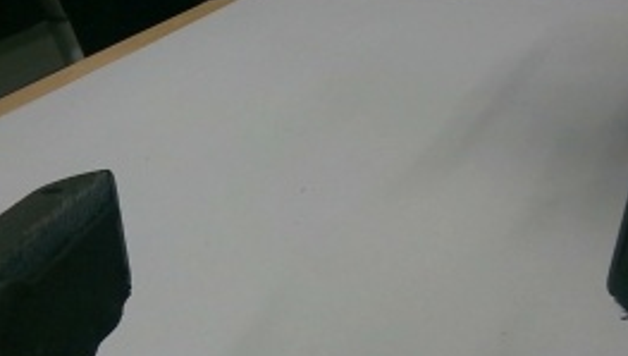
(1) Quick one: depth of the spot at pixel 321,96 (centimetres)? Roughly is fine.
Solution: 38 centimetres
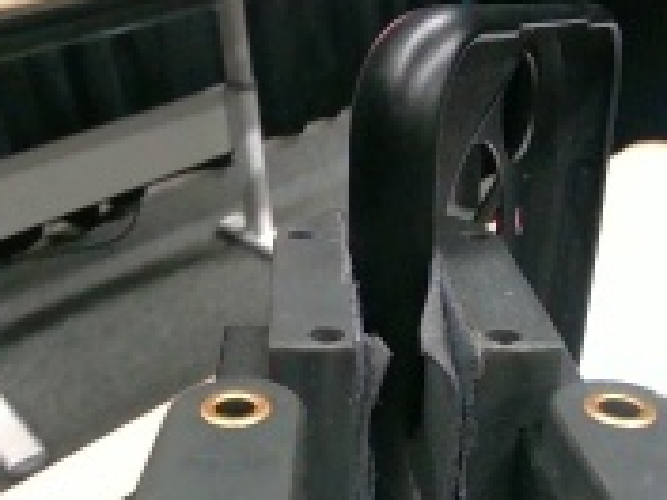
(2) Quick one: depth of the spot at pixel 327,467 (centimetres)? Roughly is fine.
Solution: 8 centimetres
